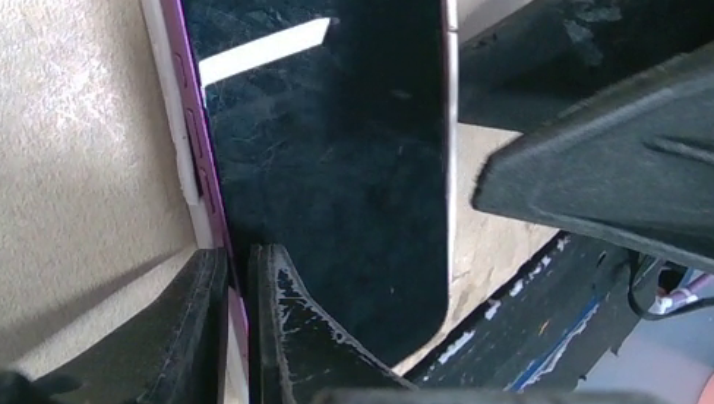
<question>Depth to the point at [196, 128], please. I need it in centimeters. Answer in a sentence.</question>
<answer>The z-distance from the camera to the point at [196, 128] is 12.7 cm.</answer>
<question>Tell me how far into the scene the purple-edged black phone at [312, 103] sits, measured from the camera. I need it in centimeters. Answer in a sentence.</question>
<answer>The camera is separated from the purple-edged black phone at [312, 103] by 14.1 cm.</answer>
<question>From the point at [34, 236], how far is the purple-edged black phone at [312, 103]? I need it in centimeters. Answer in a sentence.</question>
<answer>The direct distance between the point at [34, 236] and the purple-edged black phone at [312, 103] works out to 6.6 cm.</answer>
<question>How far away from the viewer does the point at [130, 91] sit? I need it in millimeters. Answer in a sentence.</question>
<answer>In camera coordinates, the point at [130, 91] has a depth of 130 mm.</answer>
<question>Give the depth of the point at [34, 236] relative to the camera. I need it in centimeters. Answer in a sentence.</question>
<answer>The z-distance from the camera to the point at [34, 236] is 12.5 cm.</answer>
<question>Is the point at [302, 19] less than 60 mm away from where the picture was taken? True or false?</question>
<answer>false</answer>
